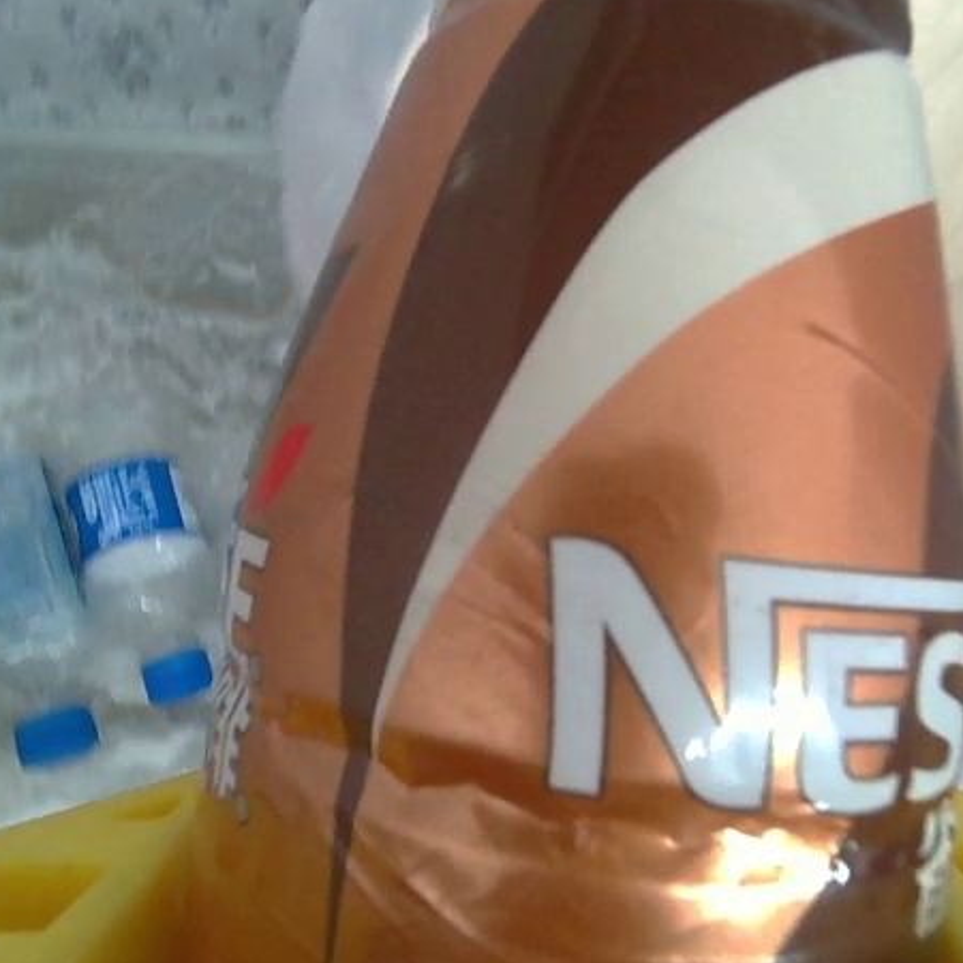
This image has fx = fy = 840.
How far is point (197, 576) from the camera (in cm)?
40.0
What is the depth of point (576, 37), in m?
0.060
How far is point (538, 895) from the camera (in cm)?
5.2
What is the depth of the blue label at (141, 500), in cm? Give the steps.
Actual size ≈ 5.0 cm
Edges: (73, 519), (180, 490)
Size in pixels = √((180 - 73)² + (519 - 490)²) = 111 px
Distance = focal length × actual size / size in pixels = 840 × 5.0 / 111 = 37.8 cm
